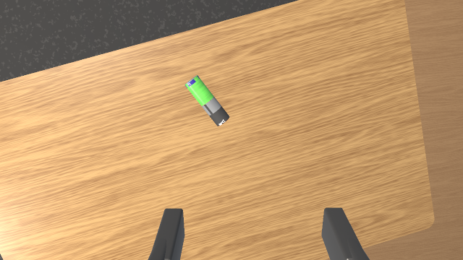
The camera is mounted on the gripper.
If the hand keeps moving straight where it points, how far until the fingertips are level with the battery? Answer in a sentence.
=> Ignoring sideways offset, the battery is ahead of the fingertips along the gripper's pointing direction by 28.2 cm.
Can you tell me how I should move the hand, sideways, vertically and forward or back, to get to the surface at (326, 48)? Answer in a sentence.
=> My fingers reach the surface at (326, 48) once I move 11.6 cm right, 4.3 cm up and 32.9 cm forward.
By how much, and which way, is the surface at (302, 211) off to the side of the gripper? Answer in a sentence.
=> Centering the tool tip on the surface at (302, 211) calls for a sideways translation of 9.4 cm right.
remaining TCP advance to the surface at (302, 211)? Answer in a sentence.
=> The axial distance from the jaws to the surface at (302, 211) is 29.2 cm.
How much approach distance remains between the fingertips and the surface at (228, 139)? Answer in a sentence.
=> In the gripper's forward direction, the gap from the tips to the surface at (228, 139) measures 29.7 cm.
